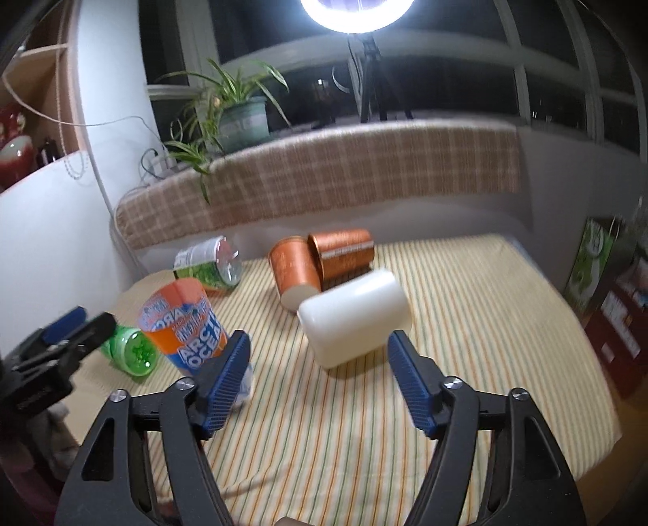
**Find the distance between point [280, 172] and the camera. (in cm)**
40.6 cm

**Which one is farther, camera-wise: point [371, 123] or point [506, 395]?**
Point [371, 123]

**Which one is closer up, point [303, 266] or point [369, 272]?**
Point [303, 266]

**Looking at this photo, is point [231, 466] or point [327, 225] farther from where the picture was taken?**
Point [327, 225]

